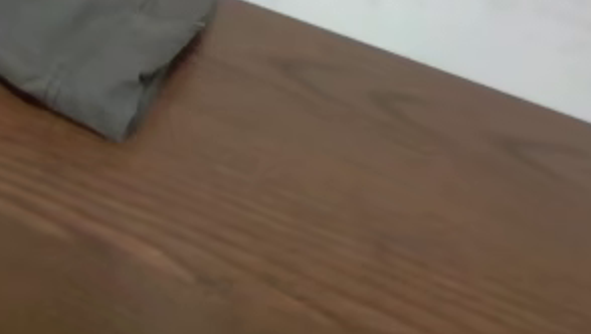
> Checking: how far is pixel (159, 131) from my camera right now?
40.7 centimeters
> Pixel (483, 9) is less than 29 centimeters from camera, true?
No
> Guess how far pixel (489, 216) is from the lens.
44.6 centimeters
